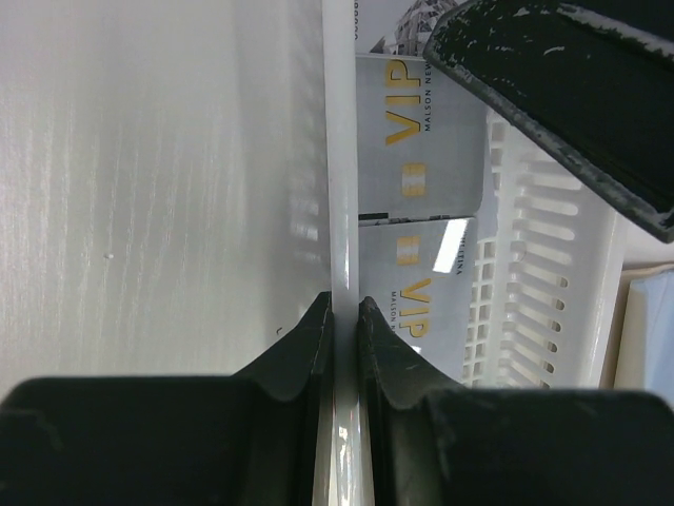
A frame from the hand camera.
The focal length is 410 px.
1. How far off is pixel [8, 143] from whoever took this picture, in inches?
4.4 in.
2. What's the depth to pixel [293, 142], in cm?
14.1 cm.
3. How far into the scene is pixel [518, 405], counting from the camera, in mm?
32 mm.
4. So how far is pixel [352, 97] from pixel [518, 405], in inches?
4.1 in.
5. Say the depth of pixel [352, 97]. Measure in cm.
11.8 cm.
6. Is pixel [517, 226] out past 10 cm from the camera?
Yes.
